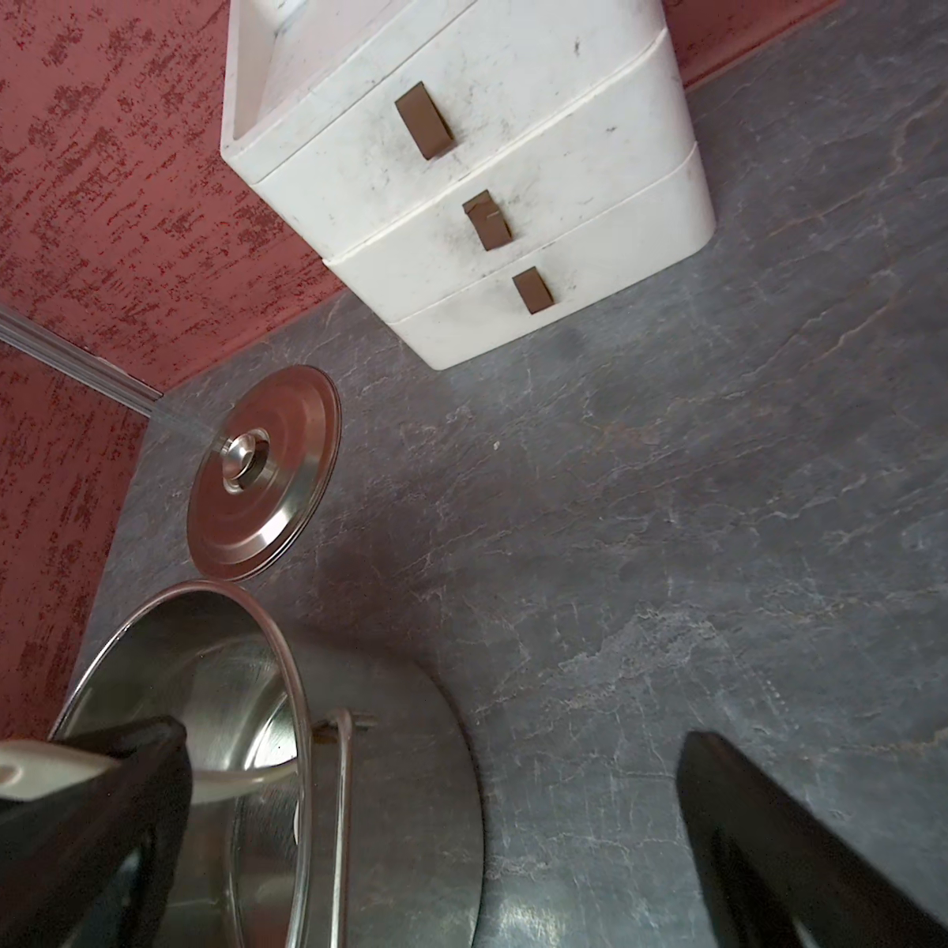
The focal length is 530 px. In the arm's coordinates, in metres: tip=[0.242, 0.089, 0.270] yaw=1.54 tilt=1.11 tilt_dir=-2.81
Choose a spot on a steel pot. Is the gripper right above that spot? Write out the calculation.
Steel pot: pixel (343, 857)
Where the gripper would land: (715, 791)
Gap right in the image ≈ -0.100 m
Gap up in the image ≈ -0.022 m
Image right, in the arm's axes = (cos(yaw), sin(yaw)) = (cos(1.54), sin(1.54)) = (0.031, 1.000)
Image up, in the arm's axes = (-sin(yaw), cos(yaw)) = (-1.000, 0.031)
Move = gap right × image right + gap up × image up = -0.100 × (0.031, 1.000) + (-0.022) × (-1.000, 0.031) = (0.019, -0.101) m
Goal = tip + move = (0.242, 0.089) + (0.019, -0.101) = (0.261, -0.012) m
Distance to move = √(0.019² + (-0.101)²) = 0.103 m
Lined up (within 0.02 m)? 0.103 ≥ 0.02, so no
